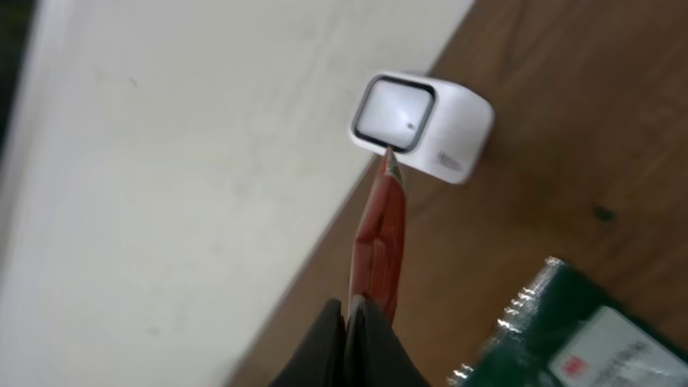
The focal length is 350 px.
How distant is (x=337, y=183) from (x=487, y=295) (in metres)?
0.259

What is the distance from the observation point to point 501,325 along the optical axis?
0.294 m

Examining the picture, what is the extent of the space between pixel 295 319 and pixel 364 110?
1.109 feet

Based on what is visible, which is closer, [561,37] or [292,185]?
[561,37]

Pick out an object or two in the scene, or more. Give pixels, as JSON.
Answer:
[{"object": "sachet", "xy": [378, 242]}]

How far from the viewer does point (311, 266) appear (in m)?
0.542

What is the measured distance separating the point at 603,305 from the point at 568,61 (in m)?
0.209

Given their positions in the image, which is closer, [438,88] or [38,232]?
[438,88]

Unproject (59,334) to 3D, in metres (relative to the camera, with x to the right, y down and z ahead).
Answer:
(-0.389, 0.191, 0.468)

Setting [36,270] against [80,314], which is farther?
[80,314]

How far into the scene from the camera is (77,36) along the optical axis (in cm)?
30.2

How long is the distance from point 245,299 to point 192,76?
357 millimetres

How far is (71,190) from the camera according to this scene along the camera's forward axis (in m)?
0.370

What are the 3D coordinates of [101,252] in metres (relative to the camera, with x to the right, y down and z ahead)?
(-0.301, 0.072, 0.425)

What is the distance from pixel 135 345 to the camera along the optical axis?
532mm

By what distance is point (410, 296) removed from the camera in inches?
14.90

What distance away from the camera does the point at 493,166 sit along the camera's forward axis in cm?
34.0

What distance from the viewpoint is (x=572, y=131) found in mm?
291
